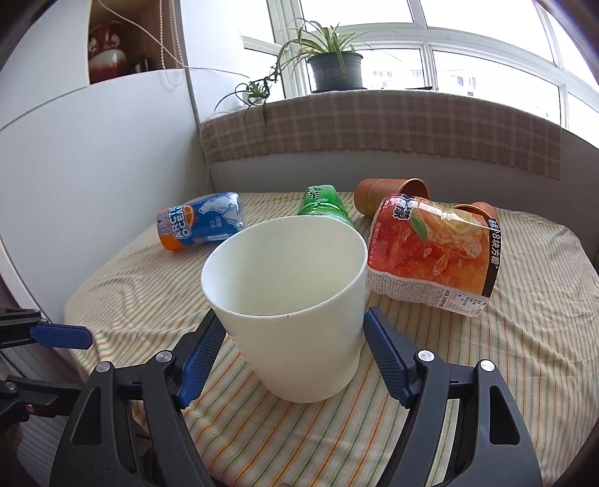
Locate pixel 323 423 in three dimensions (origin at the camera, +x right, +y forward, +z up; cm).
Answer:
(1.7, 10.8, -10.4)

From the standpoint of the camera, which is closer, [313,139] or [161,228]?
[161,228]

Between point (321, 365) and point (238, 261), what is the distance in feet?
0.224

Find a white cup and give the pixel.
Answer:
(295, 307)

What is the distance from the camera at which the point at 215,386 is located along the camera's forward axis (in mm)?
137

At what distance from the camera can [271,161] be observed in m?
0.536

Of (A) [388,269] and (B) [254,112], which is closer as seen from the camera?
(A) [388,269]

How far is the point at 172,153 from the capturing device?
518 mm

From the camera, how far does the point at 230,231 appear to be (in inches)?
11.69

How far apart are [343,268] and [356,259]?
0.055 ft

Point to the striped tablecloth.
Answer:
[537, 350]

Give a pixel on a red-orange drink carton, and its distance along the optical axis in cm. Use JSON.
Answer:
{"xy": [434, 258], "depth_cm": 12.6}

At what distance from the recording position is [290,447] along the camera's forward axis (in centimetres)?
9.7

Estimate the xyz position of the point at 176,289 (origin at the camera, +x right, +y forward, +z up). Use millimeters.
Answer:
(-137, 241, -47)

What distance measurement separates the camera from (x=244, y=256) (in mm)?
124

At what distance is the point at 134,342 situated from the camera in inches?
6.85

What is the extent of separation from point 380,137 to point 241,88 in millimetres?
556

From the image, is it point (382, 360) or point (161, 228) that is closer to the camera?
point (382, 360)

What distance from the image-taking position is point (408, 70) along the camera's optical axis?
785 mm

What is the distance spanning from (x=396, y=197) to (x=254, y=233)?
0.347ft
